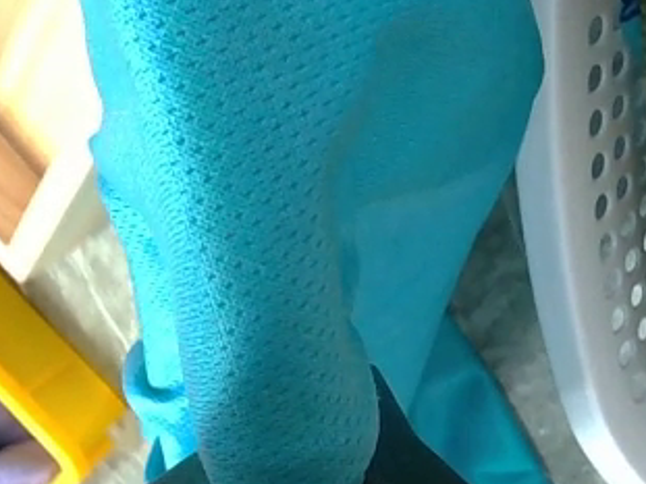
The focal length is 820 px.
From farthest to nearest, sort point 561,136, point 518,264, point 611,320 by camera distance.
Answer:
1. point 518,264
2. point 611,320
3. point 561,136

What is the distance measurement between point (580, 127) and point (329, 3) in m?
0.14

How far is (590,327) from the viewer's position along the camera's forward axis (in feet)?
0.70

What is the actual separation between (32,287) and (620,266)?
420 mm

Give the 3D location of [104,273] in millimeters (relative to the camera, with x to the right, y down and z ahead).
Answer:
(-128, 19, 487)

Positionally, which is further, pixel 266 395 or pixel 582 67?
pixel 582 67

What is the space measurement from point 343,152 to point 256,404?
0.082 ft

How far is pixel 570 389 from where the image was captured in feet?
0.73

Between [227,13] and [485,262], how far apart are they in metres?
0.27

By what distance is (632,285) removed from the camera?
0.23m

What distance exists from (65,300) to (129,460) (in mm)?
135

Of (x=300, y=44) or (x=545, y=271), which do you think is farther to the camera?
(x=545, y=271)

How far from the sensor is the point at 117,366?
1.739ft

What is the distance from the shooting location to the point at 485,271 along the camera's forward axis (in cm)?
33.0

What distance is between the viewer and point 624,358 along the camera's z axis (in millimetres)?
228

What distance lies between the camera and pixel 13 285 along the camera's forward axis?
55.1 cm

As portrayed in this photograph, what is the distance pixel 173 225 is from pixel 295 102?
0.01 m

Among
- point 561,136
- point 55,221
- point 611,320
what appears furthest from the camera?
point 55,221

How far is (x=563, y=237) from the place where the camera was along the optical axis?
20.2 cm

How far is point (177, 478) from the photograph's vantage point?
0.295 ft

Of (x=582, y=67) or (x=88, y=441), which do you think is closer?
(x=582, y=67)

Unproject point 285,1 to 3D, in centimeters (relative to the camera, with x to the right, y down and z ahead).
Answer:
(-0.3, -2.0, 7.0)

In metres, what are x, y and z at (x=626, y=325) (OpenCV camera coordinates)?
(0.087, 0.024, 0.228)
